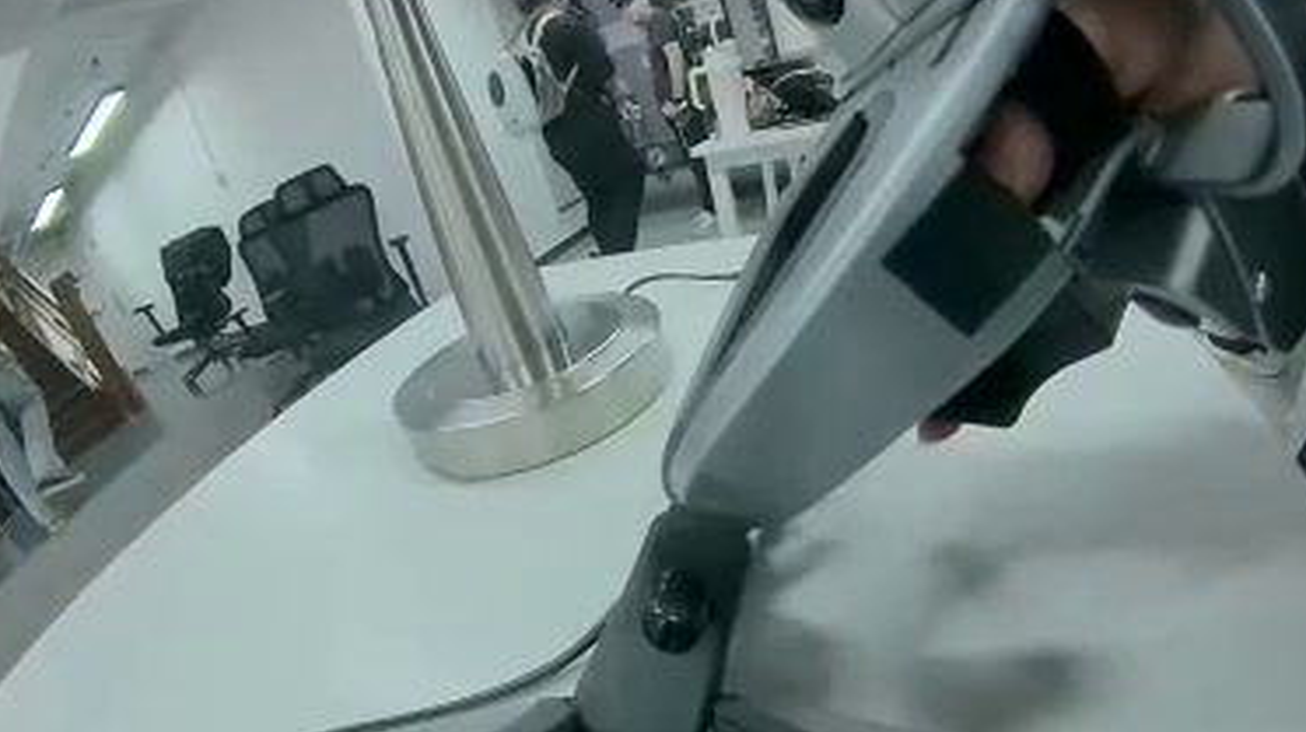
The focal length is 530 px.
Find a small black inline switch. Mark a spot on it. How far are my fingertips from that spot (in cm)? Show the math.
Where the fingertips would meet: pixel (675, 692), depth ≈ 11.0 cm
Small black inline switch: pixel (653, 653), depth ≈ 9.7 cm
Ahead = object depth - fingertip depth = 9.7 - 11.0 = -1.3 cm
Right of the fingertips ≈ -0.5 cm
Down from the fingertips ≈ -1.5 cm
Total distance = √(ahead² + right² + down²) = √((-1.3)² + (-0.5)² + (-1.5)²) = 2.0 cm
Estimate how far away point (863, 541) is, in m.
0.151
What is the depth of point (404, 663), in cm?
15.6
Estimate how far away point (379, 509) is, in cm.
23.4
